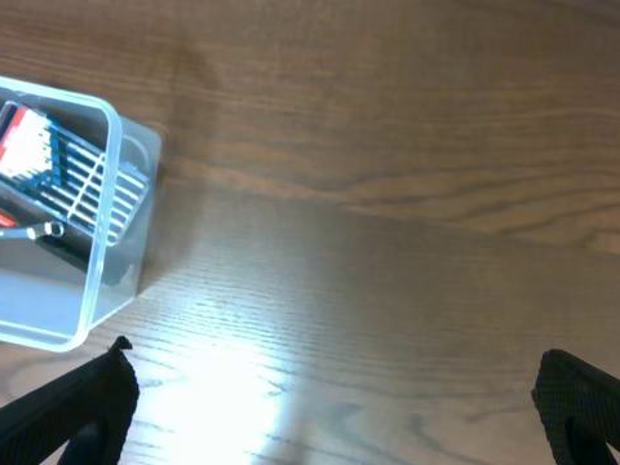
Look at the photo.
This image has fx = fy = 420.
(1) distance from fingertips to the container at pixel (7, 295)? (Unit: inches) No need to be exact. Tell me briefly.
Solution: Measured from the fingertips, the container at pixel (7, 295) is 17 inches away.
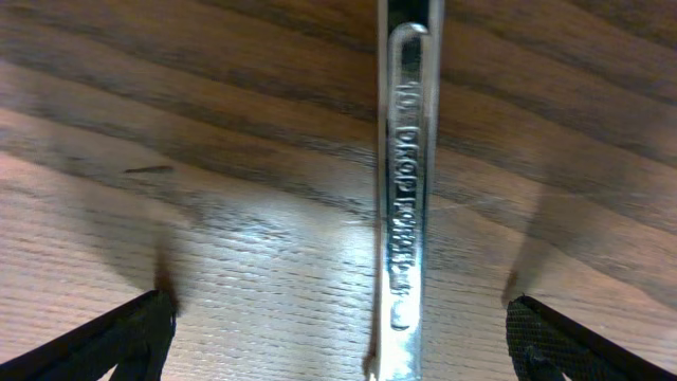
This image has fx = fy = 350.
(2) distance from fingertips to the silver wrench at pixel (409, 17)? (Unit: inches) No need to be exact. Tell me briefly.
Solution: Measured from the fingertips, the silver wrench at pixel (409, 17) is 3 inches away.
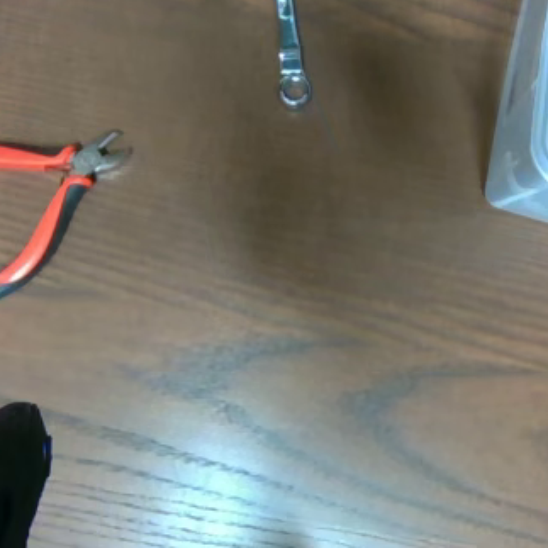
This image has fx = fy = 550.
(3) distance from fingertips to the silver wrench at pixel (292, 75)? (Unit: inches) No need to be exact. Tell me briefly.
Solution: Measured from the fingertips, the silver wrench at pixel (292, 75) is 10 inches away.
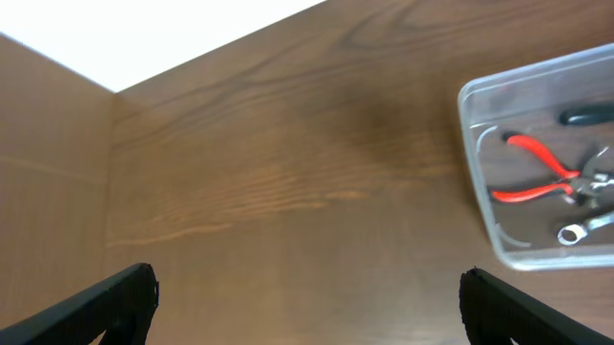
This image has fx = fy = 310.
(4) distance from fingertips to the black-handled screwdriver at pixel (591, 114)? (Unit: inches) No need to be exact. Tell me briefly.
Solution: Measured from the fingertips, the black-handled screwdriver at pixel (591, 114) is 16 inches away.
